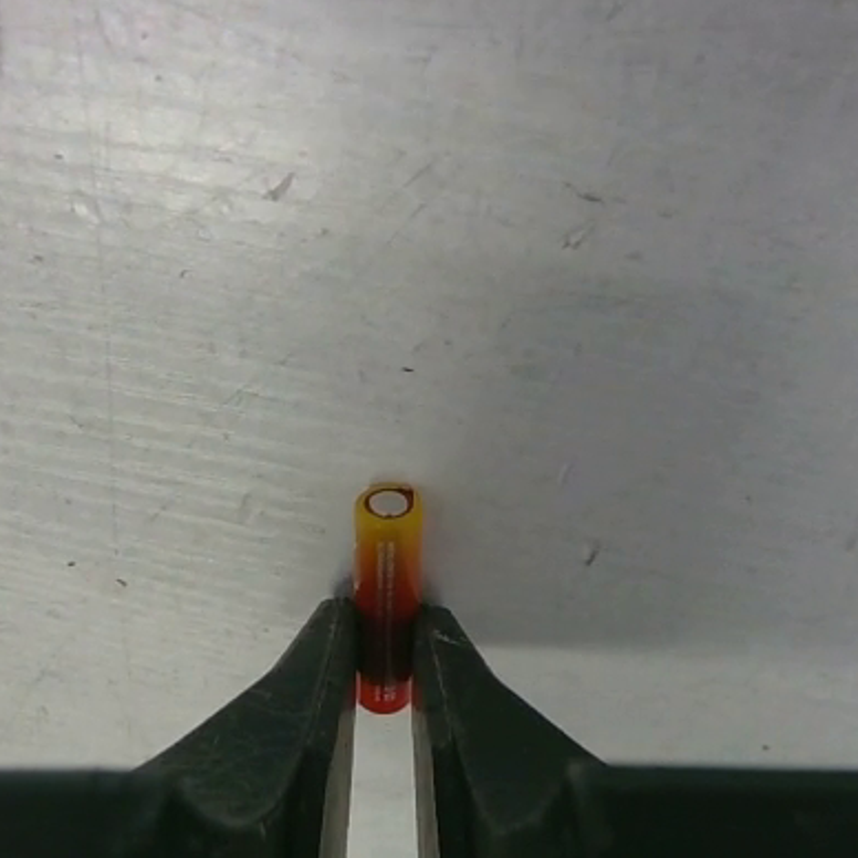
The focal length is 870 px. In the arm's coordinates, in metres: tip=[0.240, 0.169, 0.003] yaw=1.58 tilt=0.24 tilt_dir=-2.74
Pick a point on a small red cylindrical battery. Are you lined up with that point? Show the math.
Small red cylindrical battery: at (388, 511)
Where the gripper would land: (383, 619)
Gap right in the image ≈ 0.001 m
Gap up in the image ≈ 0.025 m
Image right, in the arm's axes = (cos(yaw), sin(yaw)) = (cos(1.58), sin(1.58)) = (-0.009, 1.000)
Image up, in the arm's axes = (-sin(yaw), cos(yaw)) = (-1.000, -0.009)
Move = gap right × image right + gap up × image up = 0.001 × (-0.009, 1.000) + 0.025 × (-1.000, -0.009) = (-0.025, 0.001) m
Target = tip + move = (0.240, 0.169) + (-0.025, 0.001) = (0.215, 0.170) m
Length of the move = √((-0.025)² + 0.001²) = 0.025 m
Lined up (within 0.02 m)? 0.025 ≥ 0.02, so no
